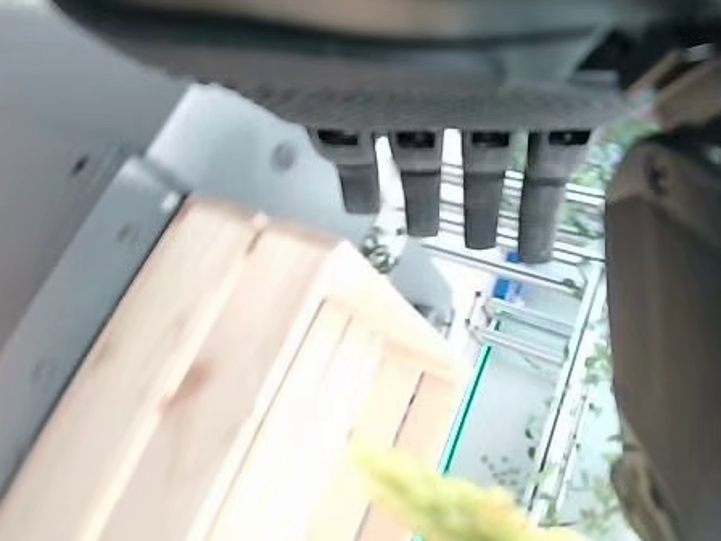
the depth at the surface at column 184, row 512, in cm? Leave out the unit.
28.0
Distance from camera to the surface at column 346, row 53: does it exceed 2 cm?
yes
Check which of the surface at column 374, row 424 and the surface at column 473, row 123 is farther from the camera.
surface at column 374, row 424
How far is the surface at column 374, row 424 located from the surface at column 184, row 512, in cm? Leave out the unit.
40.8
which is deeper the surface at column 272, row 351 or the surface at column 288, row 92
surface at column 272, row 351
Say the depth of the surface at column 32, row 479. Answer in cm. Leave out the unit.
32.6
